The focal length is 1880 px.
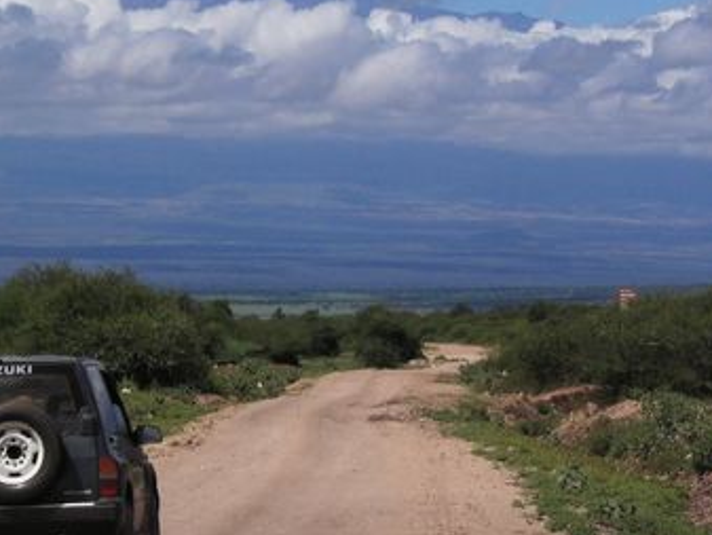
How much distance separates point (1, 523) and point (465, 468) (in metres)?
16.4

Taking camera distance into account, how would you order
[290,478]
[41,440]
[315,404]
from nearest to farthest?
[41,440] < [290,478] < [315,404]

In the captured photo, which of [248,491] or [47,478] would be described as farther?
[248,491]

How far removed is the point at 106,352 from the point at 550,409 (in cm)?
1330

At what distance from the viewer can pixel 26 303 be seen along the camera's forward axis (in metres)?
58.9

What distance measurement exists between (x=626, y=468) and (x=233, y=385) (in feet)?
82.4

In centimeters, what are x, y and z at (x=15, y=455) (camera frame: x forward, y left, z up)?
(1368, 248, -138)

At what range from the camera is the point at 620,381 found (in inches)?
1956

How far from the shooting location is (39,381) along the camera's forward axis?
14.4 metres

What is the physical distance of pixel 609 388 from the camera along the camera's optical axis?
164ft

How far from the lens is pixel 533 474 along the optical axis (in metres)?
28.3

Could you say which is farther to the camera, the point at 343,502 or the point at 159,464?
the point at 159,464

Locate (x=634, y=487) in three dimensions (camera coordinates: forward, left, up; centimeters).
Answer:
(2853, -415, -327)

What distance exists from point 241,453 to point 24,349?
79.3 ft

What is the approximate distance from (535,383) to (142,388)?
36.8ft

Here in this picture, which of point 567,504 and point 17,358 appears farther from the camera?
point 567,504

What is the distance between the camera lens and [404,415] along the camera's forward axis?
143ft

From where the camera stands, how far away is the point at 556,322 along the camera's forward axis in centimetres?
5758

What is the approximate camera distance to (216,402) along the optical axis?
50.8m

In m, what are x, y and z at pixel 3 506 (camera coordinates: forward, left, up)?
(13.68, 2.58, -1.75)

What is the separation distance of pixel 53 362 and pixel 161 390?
3842cm

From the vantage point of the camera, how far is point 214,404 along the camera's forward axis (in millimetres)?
49728

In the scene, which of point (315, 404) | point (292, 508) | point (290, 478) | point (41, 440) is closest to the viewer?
point (41, 440)
